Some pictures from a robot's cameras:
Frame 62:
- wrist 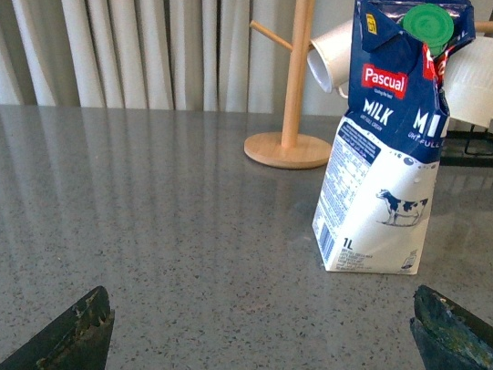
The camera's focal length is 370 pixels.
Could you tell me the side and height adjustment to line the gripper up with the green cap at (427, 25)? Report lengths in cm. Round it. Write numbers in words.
eleven centimetres to the right, six centimetres up
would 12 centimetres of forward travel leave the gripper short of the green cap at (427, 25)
yep
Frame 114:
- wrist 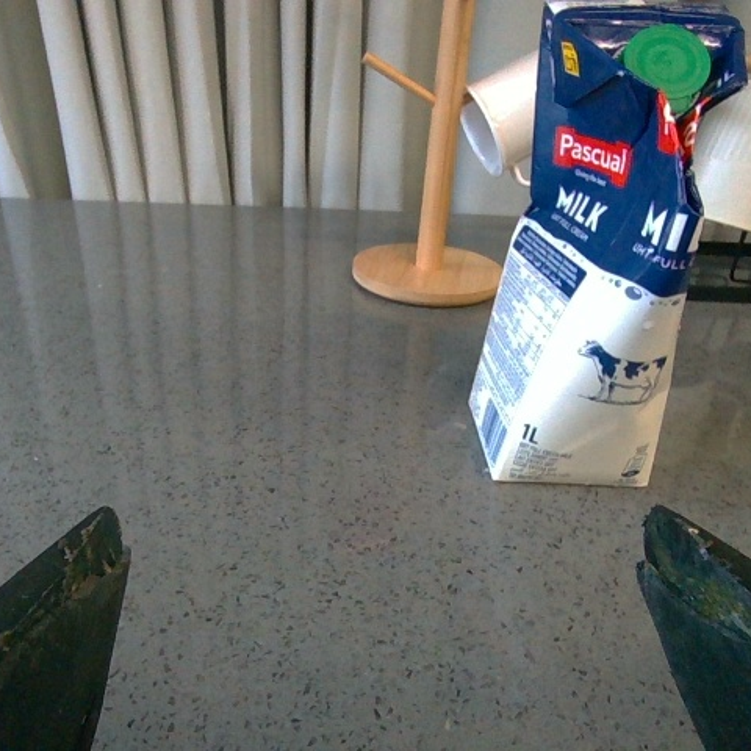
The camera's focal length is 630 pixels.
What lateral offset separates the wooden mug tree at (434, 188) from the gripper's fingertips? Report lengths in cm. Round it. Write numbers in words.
eight centimetres to the right
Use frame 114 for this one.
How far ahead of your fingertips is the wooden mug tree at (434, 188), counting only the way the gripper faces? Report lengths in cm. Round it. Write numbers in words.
forty-two centimetres
